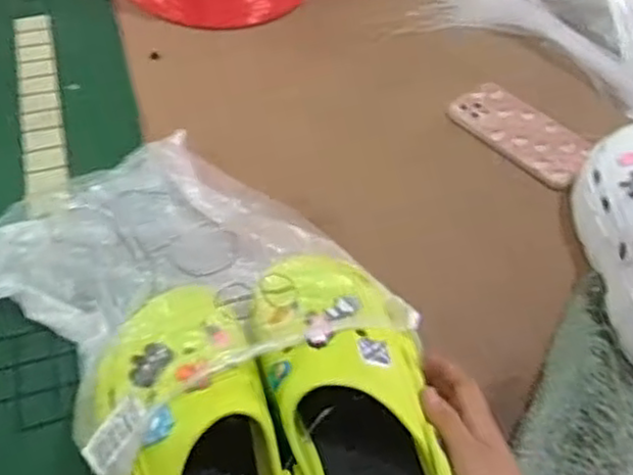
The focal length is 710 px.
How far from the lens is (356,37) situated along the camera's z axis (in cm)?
74.0

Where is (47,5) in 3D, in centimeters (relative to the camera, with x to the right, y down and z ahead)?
(-33.5, -29.0, 88.0)

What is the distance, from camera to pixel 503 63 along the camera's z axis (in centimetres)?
83.5

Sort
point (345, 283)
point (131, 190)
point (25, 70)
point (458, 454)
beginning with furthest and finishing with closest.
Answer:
point (25, 70) > point (131, 190) > point (345, 283) > point (458, 454)

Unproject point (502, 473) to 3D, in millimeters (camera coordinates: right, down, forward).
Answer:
(119, 149, 460)

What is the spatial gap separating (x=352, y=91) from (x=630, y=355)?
356 mm

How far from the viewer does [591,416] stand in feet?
1.823

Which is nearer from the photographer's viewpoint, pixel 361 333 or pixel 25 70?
pixel 361 333

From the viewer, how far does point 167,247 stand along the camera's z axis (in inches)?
22.45

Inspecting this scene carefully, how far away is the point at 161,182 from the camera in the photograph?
2.101 feet

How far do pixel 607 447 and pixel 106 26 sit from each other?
0.706 meters

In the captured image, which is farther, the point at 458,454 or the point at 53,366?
the point at 53,366

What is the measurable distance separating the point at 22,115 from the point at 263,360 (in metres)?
0.426

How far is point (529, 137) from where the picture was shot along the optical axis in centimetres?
73.8

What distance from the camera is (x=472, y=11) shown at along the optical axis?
0.923m

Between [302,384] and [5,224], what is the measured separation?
33.8cm

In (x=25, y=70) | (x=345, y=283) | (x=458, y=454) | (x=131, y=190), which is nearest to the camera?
(x=458, y=454)

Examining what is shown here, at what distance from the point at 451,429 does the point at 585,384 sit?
0.509ft

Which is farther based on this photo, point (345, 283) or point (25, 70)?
point (25, 70)

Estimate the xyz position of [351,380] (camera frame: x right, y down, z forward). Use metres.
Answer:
(0.023, 0.090, 0.462)

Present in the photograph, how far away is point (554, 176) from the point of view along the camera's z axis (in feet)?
2.350

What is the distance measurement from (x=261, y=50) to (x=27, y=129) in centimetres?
31.6

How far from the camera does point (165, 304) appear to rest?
1.612ft
